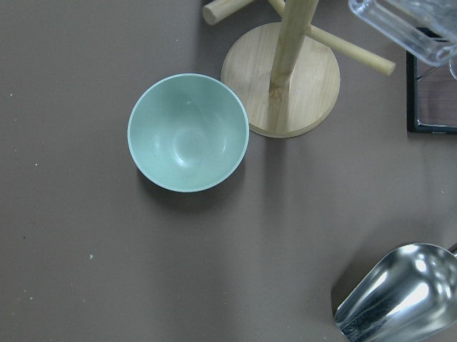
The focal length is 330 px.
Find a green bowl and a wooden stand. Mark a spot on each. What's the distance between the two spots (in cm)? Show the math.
Green bowl: pixel (188, 132), depth ≈ 41.2 cm
Wooden stand: pixel (286, 85), depth ≈ 41.4 cm
Difference across the image ≈ 13.7 cm
Depth difference = 41.4 - 41.2 = 0.2 cm
Straight-line distance = sqrt(difference across the image^2 + depth difference^2) = sqrt(13.7^2 + 0.2^2) = 13.7 cm
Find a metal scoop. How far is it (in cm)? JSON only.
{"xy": [400, 296], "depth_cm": 37.4}
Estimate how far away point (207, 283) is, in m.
0.397
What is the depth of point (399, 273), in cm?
37.4
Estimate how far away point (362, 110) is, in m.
0.419
